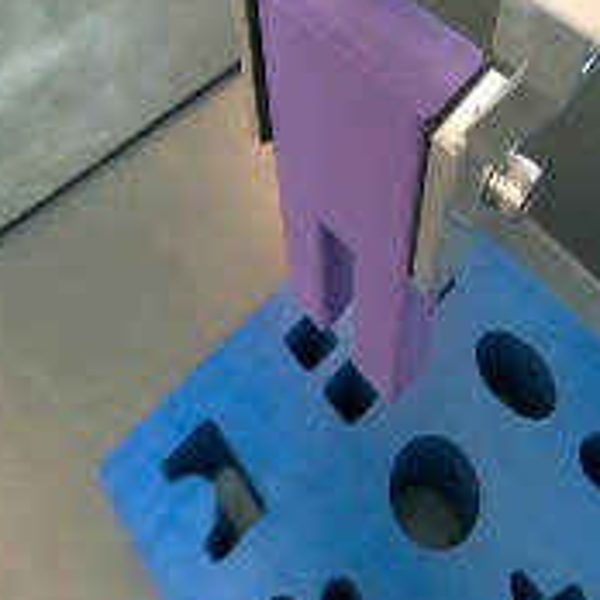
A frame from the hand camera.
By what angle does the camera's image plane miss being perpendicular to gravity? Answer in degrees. 35
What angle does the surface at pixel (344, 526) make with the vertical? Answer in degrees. 90
